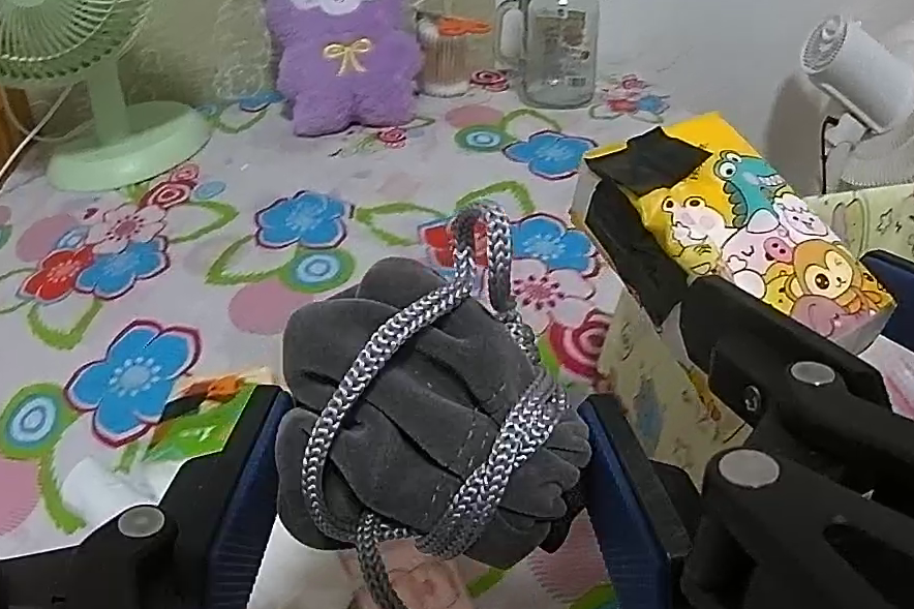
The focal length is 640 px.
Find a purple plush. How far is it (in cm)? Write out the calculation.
Location: (351, 57)
Edge pixels: (275, 38), (407, 17)
Apparent size = sqrt((407 - 275)^2 + (38 - 17)^2) = 134 px
Physical size: about 13.0 cm
Distance from the camera = focal length * physical size / apparent size = 640 * 13.0 / 134 = 62.1 cm
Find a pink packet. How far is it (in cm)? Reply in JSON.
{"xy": [431, 584], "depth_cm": 22.0}
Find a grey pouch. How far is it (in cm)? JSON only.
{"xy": [431, 412], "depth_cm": 10.1}
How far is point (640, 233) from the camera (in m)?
0.14
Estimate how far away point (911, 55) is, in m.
0.66
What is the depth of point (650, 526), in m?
0.08
